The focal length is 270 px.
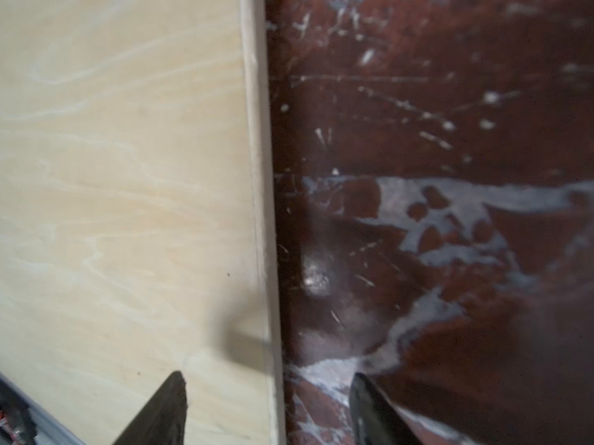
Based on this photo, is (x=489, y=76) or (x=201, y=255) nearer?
(x=489, y=76)

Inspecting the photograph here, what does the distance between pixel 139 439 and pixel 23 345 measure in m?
0.24

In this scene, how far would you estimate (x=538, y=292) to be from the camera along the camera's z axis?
0.07 m

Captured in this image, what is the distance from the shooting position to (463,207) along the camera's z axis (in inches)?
2.98

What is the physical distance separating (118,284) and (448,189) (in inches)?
5.19

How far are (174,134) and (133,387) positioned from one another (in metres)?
0.13

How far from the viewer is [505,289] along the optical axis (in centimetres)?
7.7

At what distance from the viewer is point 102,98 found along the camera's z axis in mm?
89

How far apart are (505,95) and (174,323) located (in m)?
0.13

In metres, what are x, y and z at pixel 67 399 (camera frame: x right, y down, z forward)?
(-0.179, 0.129, 0.187)

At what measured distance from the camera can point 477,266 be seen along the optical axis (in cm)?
7.8

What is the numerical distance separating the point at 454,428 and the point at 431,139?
0.09 metres

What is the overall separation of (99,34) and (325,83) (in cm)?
7.5

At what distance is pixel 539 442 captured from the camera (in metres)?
0.08

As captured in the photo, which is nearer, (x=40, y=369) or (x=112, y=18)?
(x=112, y=18)

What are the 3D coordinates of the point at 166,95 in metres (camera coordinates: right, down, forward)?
(-0.041, -0.037, 0.081)

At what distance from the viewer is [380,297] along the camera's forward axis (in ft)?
0.30

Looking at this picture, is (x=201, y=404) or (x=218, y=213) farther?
(x=201, y=404)

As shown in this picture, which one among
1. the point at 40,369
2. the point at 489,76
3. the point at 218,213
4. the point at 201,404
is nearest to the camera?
the point at 489,76

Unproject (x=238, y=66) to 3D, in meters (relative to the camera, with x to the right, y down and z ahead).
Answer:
(-0.017, -0.040, 0.074)

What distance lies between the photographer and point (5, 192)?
5.33 inches

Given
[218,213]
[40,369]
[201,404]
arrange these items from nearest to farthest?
[218,213] → [201,404] → [40,369]

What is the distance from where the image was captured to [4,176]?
0.13 m
